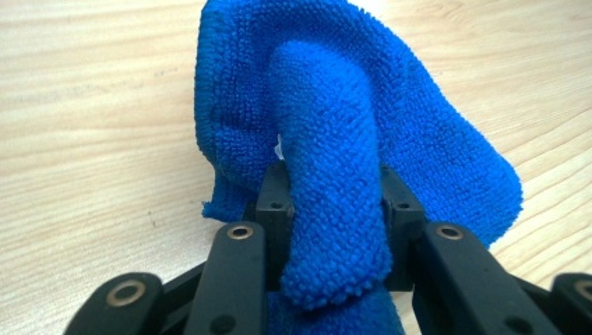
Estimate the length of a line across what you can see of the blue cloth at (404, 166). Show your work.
True span ≈ 10.7 cm
Edge pixels: (214, 166), (510, 166)
Apparent span = 510 - 214 = 296 px
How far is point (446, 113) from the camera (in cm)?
10.7
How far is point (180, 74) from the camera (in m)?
0.19
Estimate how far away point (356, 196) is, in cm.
7.7
